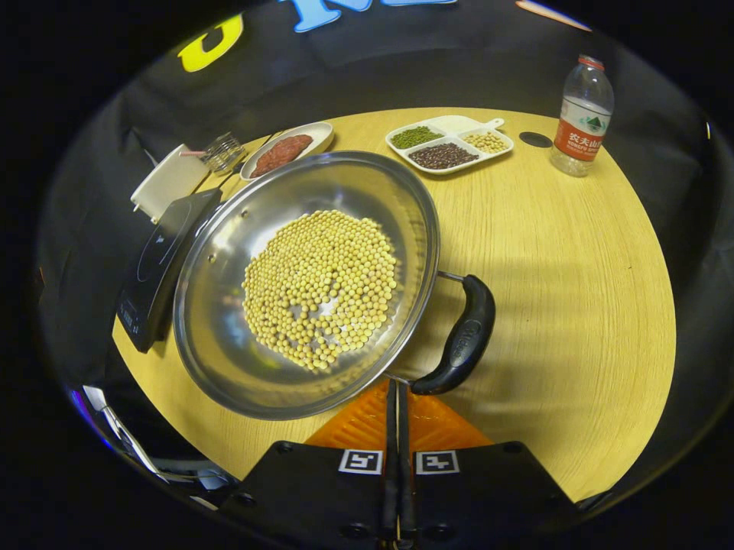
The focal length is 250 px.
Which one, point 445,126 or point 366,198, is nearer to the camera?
point 366,198

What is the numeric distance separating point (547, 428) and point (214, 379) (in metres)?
0.277

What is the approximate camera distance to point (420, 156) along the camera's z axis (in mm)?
282

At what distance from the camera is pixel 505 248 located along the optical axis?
19.9 centimetres

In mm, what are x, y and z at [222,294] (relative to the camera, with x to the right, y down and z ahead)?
(-168, 24, 249)

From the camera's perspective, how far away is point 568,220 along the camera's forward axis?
0.617 ft

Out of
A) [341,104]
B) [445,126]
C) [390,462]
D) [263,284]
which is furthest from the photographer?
[341,104]

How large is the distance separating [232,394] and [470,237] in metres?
0.264

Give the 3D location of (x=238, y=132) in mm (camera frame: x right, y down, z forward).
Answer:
(-447, -529, 598)

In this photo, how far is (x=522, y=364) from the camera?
14.7cm

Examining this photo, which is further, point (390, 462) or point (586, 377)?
point (586, 377)

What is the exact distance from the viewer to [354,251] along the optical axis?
23.1 centimetres

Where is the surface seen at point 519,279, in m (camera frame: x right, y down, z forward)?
(0.130, 0.003, 0.181)

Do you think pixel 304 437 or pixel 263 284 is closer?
pixel 304 437

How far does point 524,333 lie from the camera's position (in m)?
0.158

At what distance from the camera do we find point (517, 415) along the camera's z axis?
0.128m

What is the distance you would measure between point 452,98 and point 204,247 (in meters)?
0.555

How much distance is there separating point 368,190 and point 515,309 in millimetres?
183

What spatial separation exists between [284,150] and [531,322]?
0.499 metres

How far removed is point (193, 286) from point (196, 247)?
0.054 meters

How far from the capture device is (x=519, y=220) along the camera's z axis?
0.208 m

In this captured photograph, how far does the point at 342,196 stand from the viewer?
0.824ft

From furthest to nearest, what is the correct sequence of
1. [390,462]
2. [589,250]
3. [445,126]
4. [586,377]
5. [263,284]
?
[445,126] > [263,284] > [589,250] > [586,377] > [390,462]
